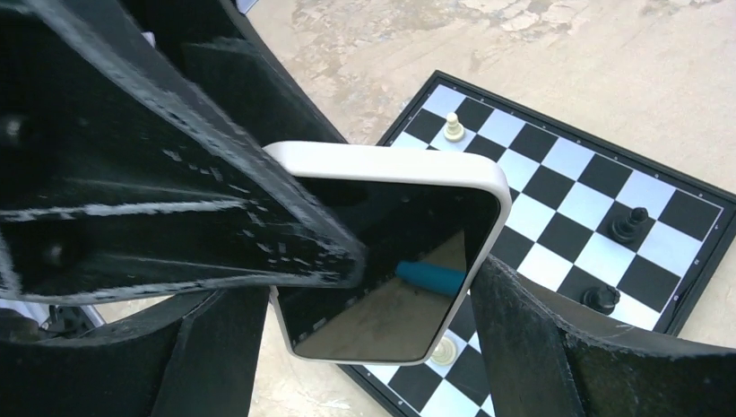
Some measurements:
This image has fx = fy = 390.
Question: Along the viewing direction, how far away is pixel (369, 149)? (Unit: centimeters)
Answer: 10.3

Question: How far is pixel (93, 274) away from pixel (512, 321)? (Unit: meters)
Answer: 0.106

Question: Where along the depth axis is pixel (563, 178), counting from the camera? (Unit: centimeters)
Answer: 35.9

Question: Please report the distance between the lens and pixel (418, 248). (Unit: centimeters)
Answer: 12.2

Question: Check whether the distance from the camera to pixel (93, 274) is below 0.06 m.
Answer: No.

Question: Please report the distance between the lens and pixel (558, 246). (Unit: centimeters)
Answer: 33.8

